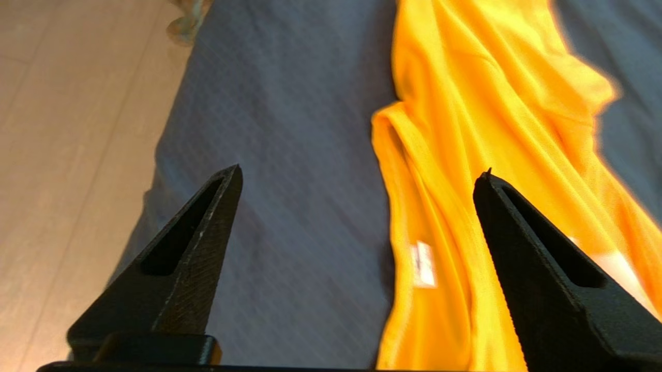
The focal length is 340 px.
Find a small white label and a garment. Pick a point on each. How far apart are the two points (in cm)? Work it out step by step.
Small white label: pixel (421, 251), depth ≈ 20.2 cm
Garment: pixel (502, 99), depth ≈ 22.0 cm
Difference in the image plane ≈ 11.3 cm
Depth difference = 22.0 - 20.2 = 1.8 cm
Straight-line distance = √(difference in the image plane² + depth difference²) = √(11.3² + 1.8²) = 11.4 cm
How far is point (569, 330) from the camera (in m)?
0.069
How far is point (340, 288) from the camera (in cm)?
20.6
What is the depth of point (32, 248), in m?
0.643
